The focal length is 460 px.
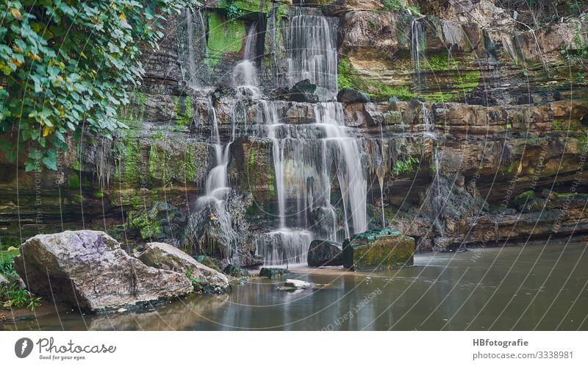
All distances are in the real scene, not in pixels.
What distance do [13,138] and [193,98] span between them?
6.23m

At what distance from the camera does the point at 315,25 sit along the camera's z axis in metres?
18.8

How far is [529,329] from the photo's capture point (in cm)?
525

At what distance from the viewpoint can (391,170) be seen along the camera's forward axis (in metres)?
14.8

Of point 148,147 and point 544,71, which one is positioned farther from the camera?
point 544,71

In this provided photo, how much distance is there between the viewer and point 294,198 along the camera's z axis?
13414 millimetres

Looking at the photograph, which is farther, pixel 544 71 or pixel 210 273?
pixel 544 71

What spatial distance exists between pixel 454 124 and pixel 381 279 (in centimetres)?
863

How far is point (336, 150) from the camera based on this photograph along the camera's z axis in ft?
46.1

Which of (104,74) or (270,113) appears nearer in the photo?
(104,74)

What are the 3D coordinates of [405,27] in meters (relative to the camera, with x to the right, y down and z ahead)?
(4.48, -6.27, 18.62)

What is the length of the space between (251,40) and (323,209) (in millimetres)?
9218

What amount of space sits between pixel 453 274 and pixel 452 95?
426 inches

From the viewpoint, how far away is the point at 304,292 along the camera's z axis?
795 cm

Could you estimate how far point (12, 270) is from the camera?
8.41 metres

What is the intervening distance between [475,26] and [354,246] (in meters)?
13.0

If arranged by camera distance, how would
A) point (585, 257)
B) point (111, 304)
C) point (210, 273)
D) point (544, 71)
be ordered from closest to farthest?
point (111, 304) → point (210, 273) → point (585, 257) → point (544, 71)

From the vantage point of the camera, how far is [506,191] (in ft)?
55.1

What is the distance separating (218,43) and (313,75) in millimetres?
4081

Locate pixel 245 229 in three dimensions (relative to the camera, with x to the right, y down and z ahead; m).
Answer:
(-1.29, 1.20, 12.17)

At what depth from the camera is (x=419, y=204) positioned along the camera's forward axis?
16.0m

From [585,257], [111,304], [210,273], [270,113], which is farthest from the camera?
[270,113]

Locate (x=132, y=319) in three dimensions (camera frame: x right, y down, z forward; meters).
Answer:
(-2.18, 1.83, 6.25)
